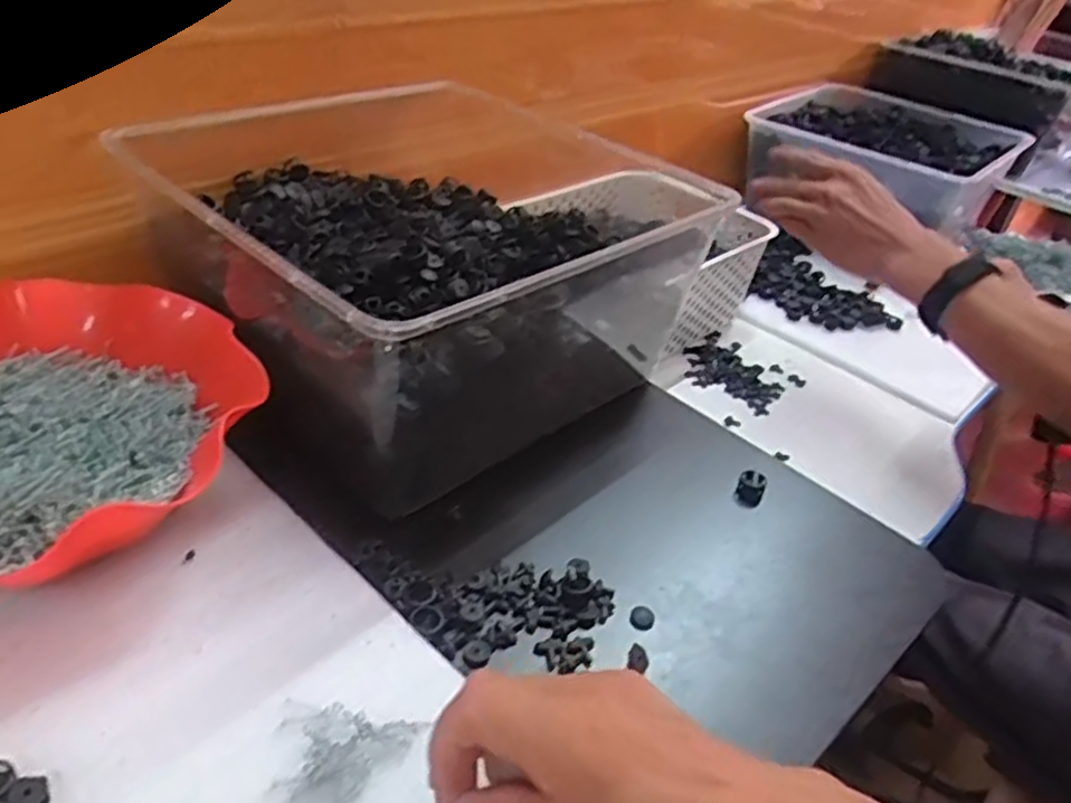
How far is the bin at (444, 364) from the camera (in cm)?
54.7
